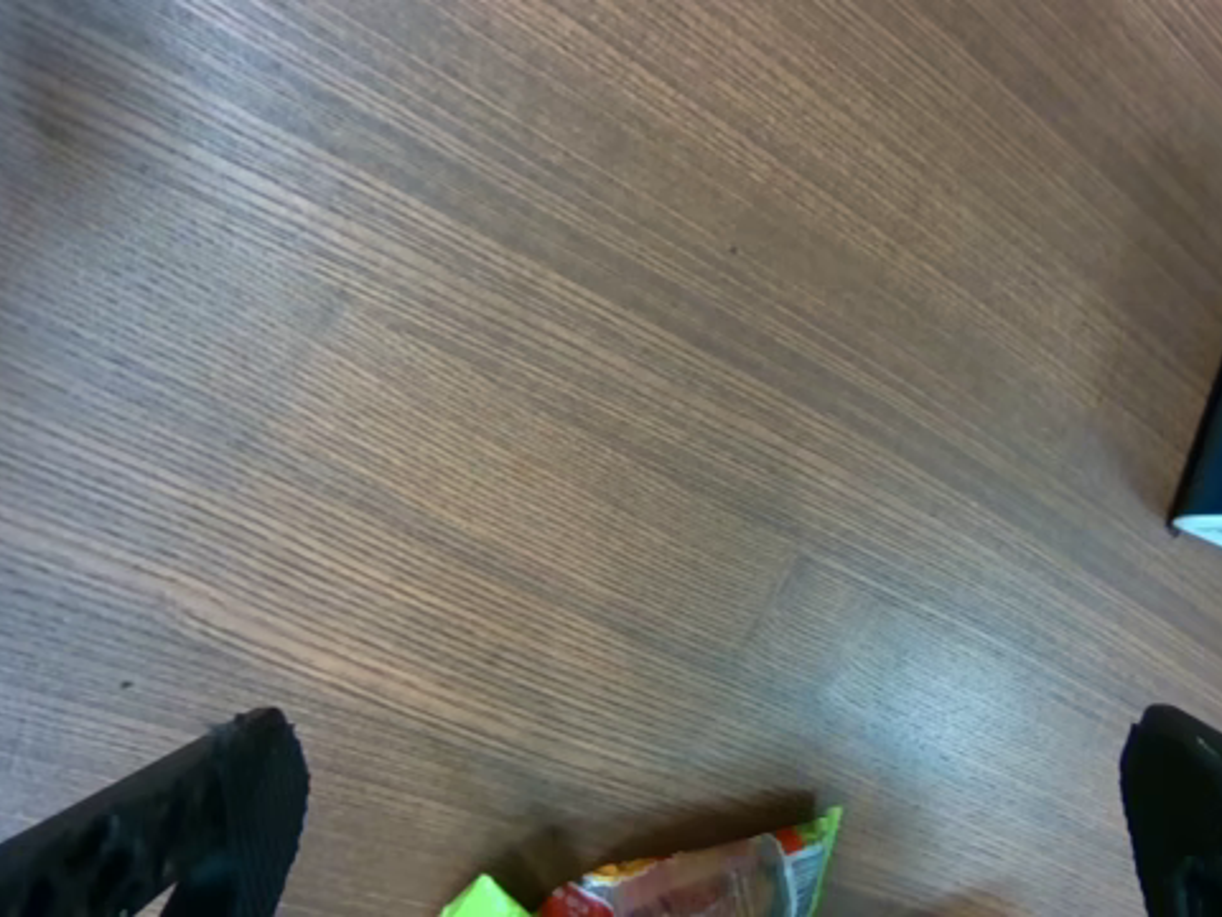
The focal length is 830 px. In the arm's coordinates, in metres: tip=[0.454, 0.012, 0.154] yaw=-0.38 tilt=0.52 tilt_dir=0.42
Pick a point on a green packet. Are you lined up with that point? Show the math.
Green packet: at (752, 877)
Spot straight below the gripper: (509, 524)
Offset right in the image ≈ 0.073 m
Offset up in the image ≈ -0.119 m
Image right, in the arm's axes = (cos(yaw), sin(yaw)) = (cos(-0.38), sin(-0.38)) = (0.929, -0.371)
Image up, in the arm's axes = (-sin(yaw), cos(yaw)) = (0.371, 0.929)
Move = offset right * image right + offset up * image up = 0.073 * (0.929, -0.371) + (-0.119) * (0.371, 0.929) = (0.024, -0.138) m
New position = tip + move = (0.454, 0.012) + (0.024, -0.138) = (0.478, -0.126) m
Distance to move = sqrt(0.024^2 + (-0.138)^2) = 0.140 m
Lined up (within 0.02 m)? 0.140 >= 0.02, so no
